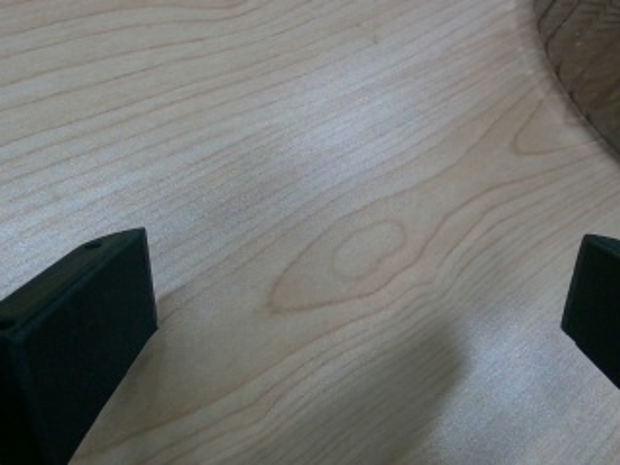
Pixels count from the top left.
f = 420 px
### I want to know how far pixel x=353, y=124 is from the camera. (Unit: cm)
13.2 cm

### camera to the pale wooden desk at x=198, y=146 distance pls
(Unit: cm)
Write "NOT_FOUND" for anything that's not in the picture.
12.0 cm

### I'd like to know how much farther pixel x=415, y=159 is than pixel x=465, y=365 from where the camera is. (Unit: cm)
2.2 cm

